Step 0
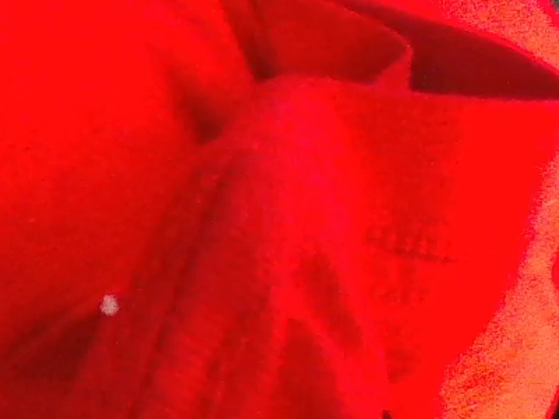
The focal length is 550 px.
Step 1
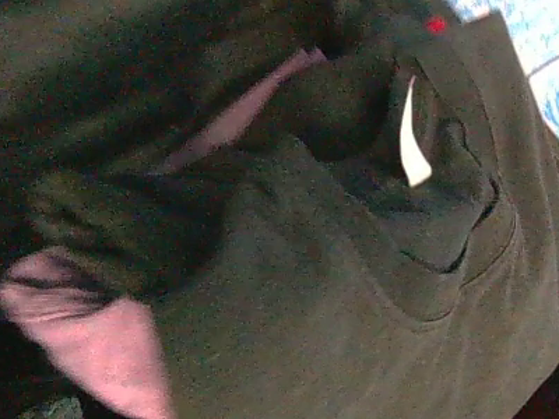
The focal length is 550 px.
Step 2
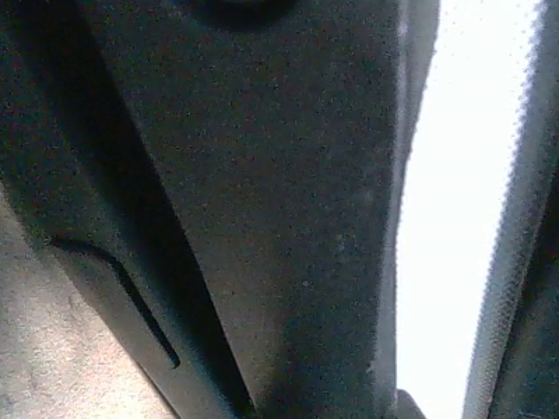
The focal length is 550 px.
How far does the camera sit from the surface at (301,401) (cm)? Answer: Seen from the camera, the surface at (301,401) lies at a depth of 7.1 centimetres.
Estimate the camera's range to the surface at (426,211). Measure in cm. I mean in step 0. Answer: The distance between the lens and the surface at (426,211) is 10.9 centimetres.
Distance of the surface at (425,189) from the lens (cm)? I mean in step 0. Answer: In camera coordinates, the surface at (425,189) has a depth of 10.9 centimetres.
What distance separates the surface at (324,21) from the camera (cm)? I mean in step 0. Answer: The surface at (324,21) has a depth from the camera of 12.9 centimetres.
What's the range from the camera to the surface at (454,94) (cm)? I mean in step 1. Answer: In camera coordinates, the surface at (454,94) has a depth of 26.9 centimetres.
